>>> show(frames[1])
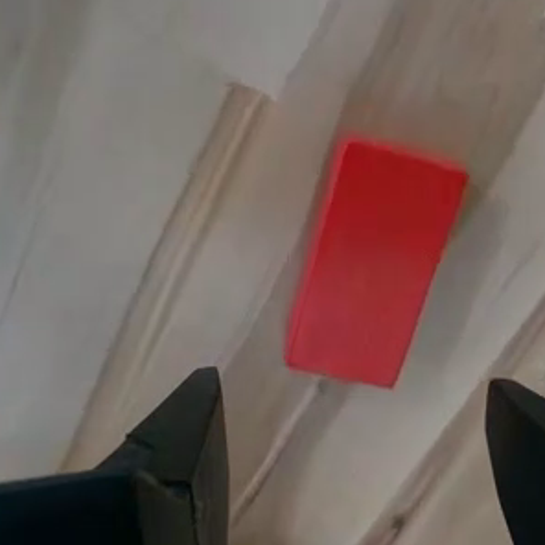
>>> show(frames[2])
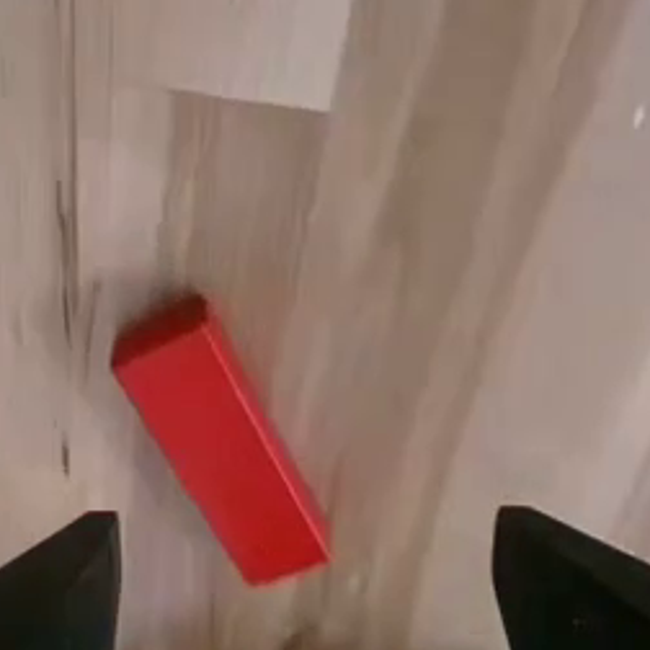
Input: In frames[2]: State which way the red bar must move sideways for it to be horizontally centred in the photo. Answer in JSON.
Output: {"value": "right"}
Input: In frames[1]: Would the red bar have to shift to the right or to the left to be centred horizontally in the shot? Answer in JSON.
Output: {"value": "left"}
